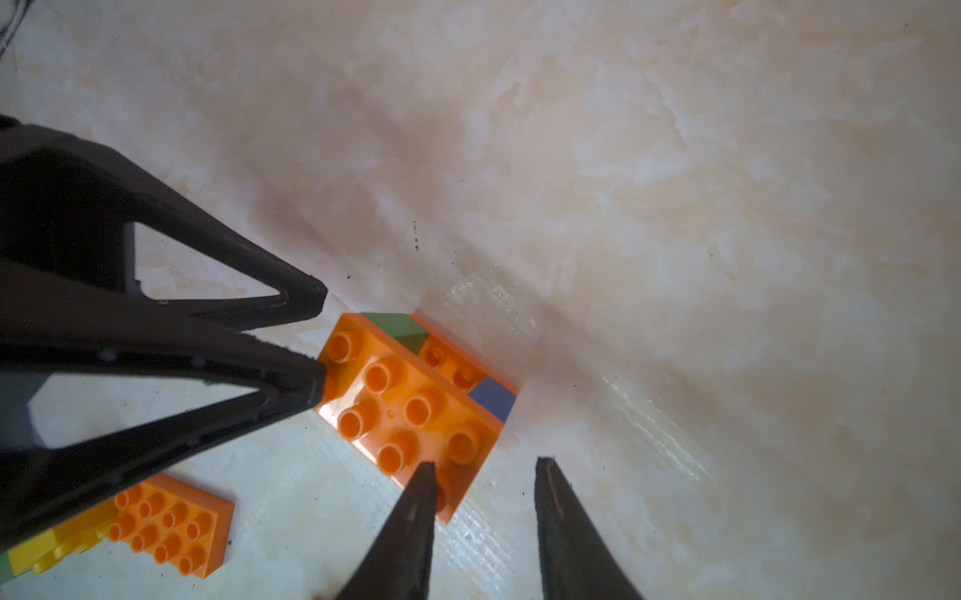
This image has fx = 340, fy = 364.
Moving the small lego assembly at 171,523 which way, left or right, would make it more off-centre in the picture?
(A) left
(B) right
(A) left
From the camera's angle, does the small lego assembly at 171,523 head right if it's pushed away from the orange brick at 412,419?
(A) no
(B) yes
(A) no
Which would a lidar pulse from the camera bounce back from sooner: the orange brick at 412,419 or the small lego assembly at 171,523?
(A) the small lego assembly
(B) the orange brick
(B) the orange brick
